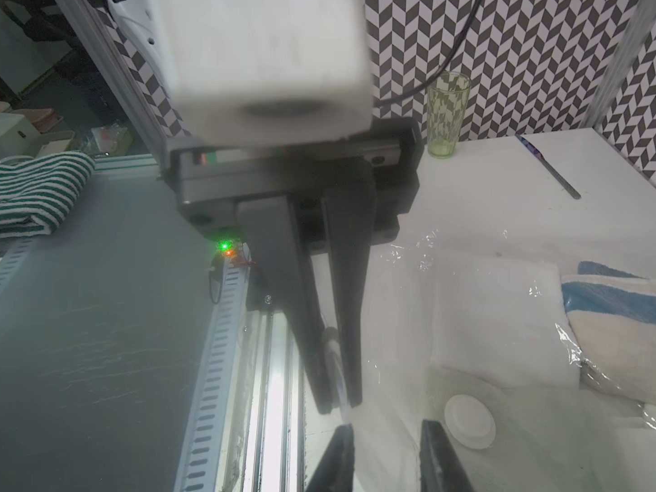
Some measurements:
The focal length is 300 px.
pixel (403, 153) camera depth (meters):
0.129
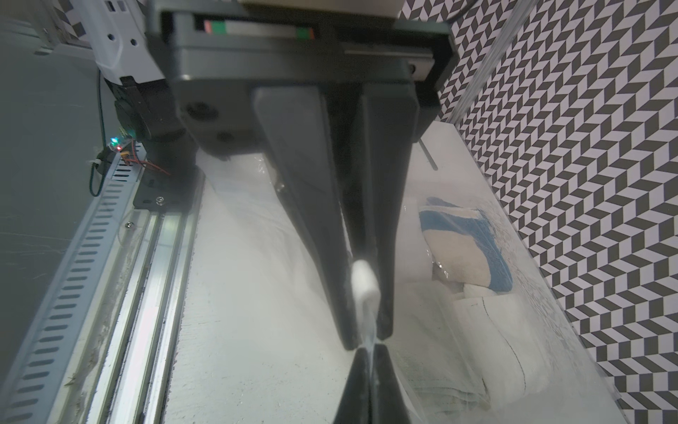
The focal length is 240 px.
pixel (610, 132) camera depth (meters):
0.437
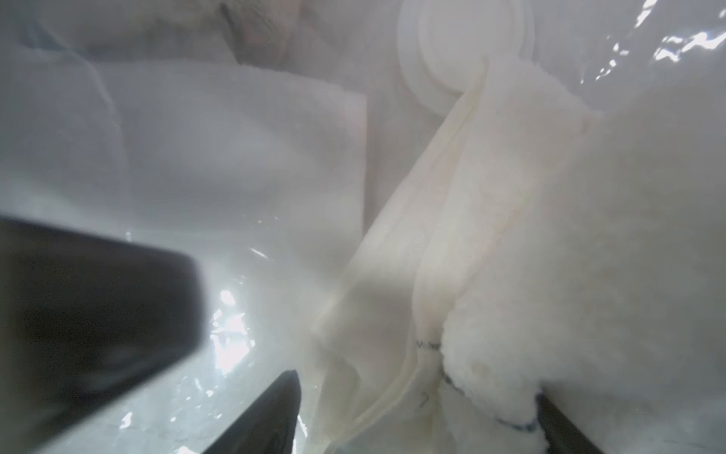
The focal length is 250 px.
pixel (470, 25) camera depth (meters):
0.102
